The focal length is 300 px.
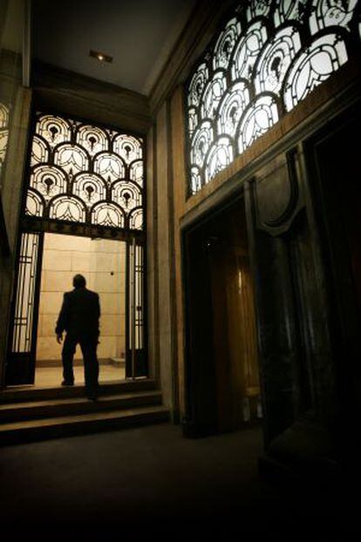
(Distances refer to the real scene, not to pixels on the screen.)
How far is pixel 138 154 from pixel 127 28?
6.37ft

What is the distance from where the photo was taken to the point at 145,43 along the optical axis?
491cm

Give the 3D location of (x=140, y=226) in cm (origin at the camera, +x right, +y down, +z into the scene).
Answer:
(-74, -82, 566)

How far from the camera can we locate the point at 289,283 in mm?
2443

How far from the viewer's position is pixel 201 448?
3.13 m

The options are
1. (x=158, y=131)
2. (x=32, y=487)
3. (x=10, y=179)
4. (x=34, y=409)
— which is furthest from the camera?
(x=158, y=131)

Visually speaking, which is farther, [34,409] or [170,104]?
[170,104]

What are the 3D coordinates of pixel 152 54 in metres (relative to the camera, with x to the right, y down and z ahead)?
(-0.47, -3.63, 5.10)

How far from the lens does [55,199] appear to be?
16.4 feet

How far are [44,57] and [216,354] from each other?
18.0 ft

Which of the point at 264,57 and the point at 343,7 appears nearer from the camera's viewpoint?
the point at 343,7

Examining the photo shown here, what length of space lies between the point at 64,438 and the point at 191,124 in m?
4.55

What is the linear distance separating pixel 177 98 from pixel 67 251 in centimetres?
528

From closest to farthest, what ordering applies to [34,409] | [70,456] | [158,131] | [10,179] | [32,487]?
[32,487]
[70,456]
[34,409]
[10,179]
[158,131]

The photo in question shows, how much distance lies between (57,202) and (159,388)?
3425mm

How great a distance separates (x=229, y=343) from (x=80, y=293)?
7.50 feet

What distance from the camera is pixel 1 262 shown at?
13.8 feet

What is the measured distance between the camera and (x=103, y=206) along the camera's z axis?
5348 millimetres

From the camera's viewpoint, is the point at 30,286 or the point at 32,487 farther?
the point at 30,286

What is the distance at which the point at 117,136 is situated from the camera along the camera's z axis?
19.2ft

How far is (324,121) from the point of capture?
2234 millimetres

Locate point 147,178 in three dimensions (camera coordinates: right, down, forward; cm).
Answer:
(-62, -176, 579)

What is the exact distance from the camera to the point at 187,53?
15.2 feet
